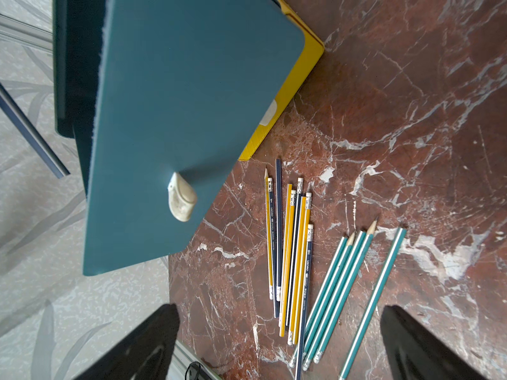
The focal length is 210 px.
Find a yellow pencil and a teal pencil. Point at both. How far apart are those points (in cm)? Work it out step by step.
Yellow pencil: pixel (291, 192), depth ≈ 29.0 cm
Teal pencil: pixel (358, 262), depth ≈ 22.3 cm
Offset in the image plane ≈ 9.5 cm
Depth offset = 29.0 - 22.3 = 6.7 cm
Straight-line distance = sqrt(offset in the image plane^2 + depth offset^2) = sqrt(9.5^2 + 6.7^2) = 11.6 cm
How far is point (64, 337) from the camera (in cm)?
51.1
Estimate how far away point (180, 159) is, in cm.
10.9
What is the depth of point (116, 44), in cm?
6.4
